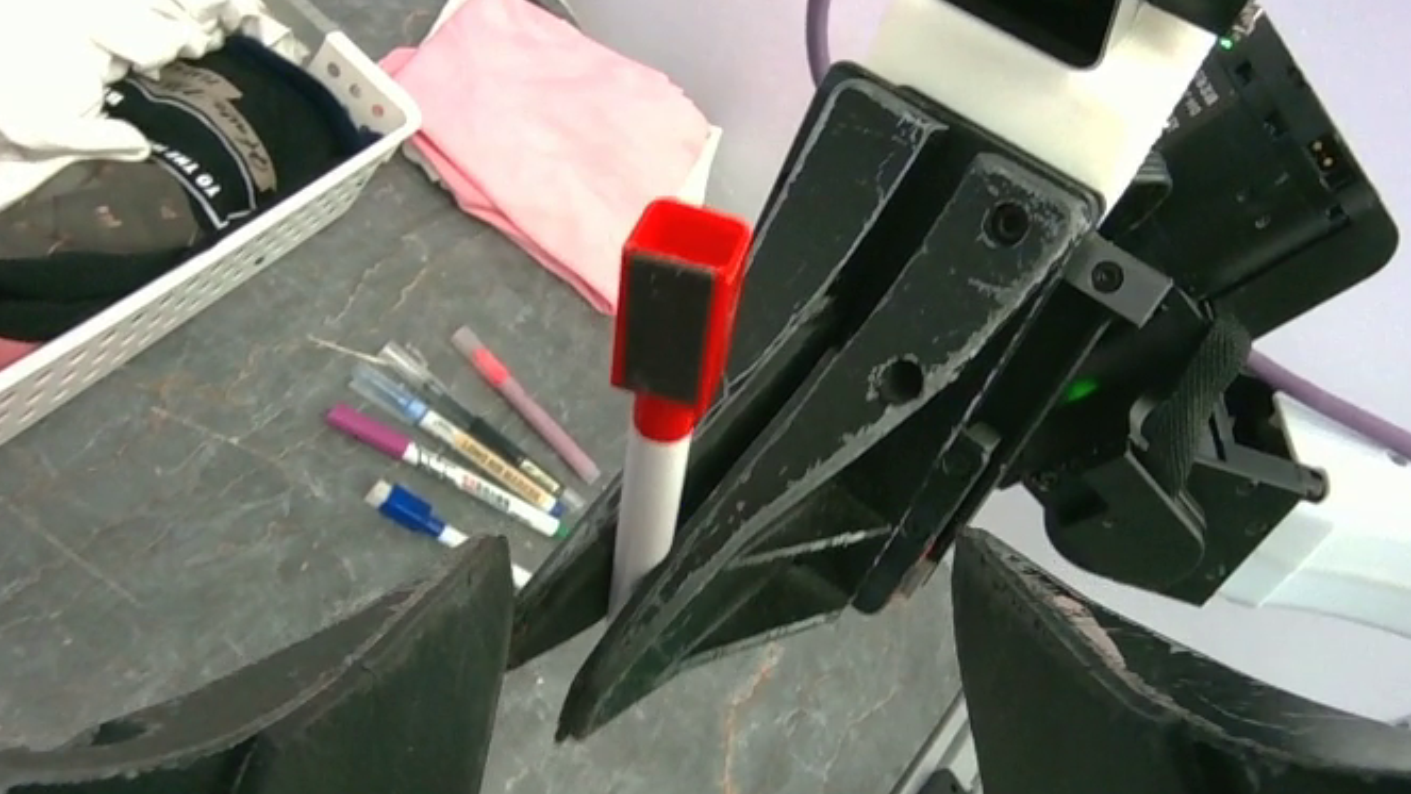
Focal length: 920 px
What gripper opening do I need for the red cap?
14 millimeters.
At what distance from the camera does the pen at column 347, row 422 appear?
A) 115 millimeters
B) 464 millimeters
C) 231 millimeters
B)
